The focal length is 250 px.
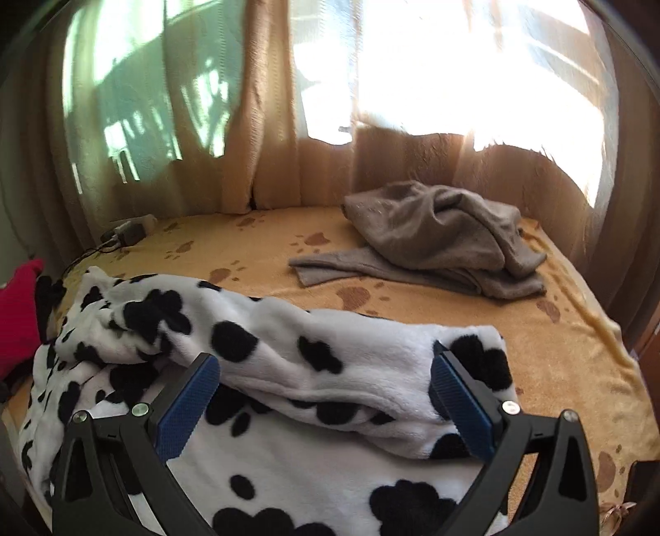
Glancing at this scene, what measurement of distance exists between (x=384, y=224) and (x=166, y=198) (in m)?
0.574

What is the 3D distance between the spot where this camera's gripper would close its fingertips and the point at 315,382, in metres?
0.038

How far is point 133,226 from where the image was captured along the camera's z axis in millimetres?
498

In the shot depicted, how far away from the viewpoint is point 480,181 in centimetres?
39.8

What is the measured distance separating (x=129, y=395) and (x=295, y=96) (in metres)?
0.498

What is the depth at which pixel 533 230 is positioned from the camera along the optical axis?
36.7 centimetres

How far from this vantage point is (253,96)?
0.299 metres

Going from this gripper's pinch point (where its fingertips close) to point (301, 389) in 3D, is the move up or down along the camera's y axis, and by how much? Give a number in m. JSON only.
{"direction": "down", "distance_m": 0.034}

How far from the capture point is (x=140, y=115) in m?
0.399

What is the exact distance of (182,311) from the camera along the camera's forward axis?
198 mm

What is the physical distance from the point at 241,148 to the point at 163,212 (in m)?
0.382

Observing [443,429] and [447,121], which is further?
[447,121]

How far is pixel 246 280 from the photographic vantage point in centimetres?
32.8

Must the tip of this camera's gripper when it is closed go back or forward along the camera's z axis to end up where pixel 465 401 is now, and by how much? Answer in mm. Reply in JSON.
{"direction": "back", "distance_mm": 57}

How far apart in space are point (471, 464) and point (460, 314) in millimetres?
160

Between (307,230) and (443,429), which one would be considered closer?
(443,429)

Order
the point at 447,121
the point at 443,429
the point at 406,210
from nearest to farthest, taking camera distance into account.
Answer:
the point at 443,429 < the point at 406,210 < the point at 447,121

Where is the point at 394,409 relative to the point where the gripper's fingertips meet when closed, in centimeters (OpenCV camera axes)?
(4.1, 4.0, 0.2)

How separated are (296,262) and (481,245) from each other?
0.761 ft

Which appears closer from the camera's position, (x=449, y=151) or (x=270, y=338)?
(x=270, y=338)

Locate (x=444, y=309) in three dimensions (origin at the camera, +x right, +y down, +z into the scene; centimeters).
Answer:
(12.9, 3.1, 24.9)

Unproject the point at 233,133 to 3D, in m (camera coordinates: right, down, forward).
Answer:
(-0.148, -0.239, 0.343)

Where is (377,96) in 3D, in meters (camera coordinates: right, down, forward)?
(0.094, -0.328, 0.358)

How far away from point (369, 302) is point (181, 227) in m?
0.491

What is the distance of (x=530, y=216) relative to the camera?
16.13 inches

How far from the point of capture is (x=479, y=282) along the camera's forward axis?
0.832 ft

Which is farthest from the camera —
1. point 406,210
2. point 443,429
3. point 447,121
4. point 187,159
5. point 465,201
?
point 187,159
